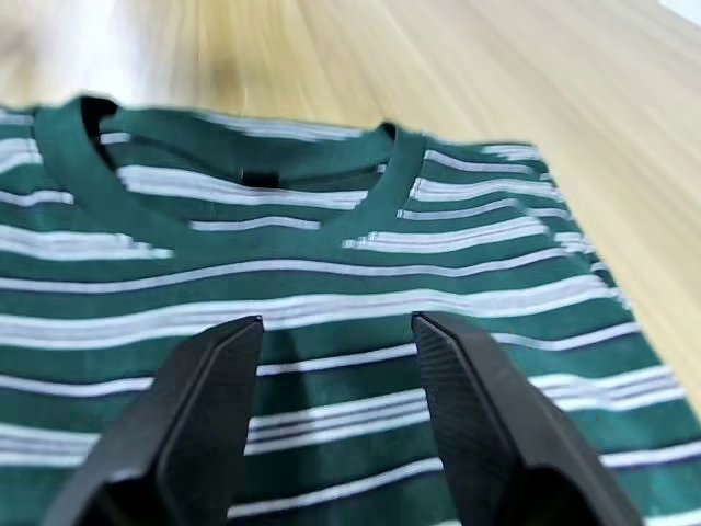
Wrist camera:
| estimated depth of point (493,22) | 330mm |
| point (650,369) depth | 135mm |
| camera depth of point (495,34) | 313mm |
